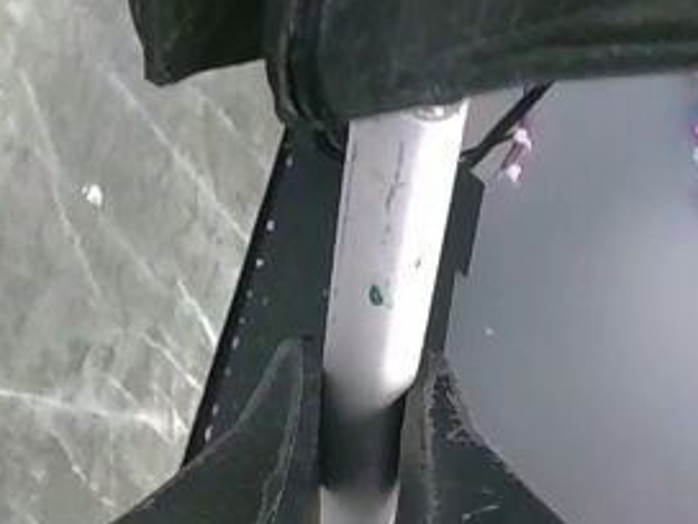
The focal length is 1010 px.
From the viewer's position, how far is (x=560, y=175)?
2.085 feet

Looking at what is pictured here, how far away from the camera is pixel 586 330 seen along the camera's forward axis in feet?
1.969

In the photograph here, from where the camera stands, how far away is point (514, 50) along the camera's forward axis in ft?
0.295

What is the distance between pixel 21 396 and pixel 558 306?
330mm

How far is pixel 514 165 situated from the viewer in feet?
1.967

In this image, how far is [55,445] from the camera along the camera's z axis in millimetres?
365

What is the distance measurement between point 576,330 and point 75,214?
31.6 centimetres

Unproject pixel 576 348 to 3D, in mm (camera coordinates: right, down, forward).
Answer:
(135, 51, 588)

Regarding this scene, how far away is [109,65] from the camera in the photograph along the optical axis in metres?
0.433

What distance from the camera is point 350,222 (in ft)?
0.365

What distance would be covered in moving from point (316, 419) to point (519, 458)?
42.3cm

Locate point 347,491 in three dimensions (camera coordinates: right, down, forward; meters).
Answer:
(0.000, 0.030, 0.134)

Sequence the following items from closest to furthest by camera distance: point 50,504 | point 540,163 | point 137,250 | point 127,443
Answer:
point 50,504
point 127,443
point 137,250
point 540,163

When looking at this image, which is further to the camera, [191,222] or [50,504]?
[191,222]

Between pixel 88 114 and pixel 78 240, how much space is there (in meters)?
0.056

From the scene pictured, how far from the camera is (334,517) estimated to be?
0.135 metres

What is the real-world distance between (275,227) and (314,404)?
0.341 meters

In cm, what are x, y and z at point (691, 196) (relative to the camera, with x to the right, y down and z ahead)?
(26.2, -5.0, 75.1)

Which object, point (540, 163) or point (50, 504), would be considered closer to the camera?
point (50, 504)

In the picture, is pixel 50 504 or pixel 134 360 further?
pixel 134 360

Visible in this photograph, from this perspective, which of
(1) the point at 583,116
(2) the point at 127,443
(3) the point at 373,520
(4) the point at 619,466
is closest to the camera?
(3) the point at 373,520

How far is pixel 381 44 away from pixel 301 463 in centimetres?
4.8

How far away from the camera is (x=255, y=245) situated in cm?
45.7
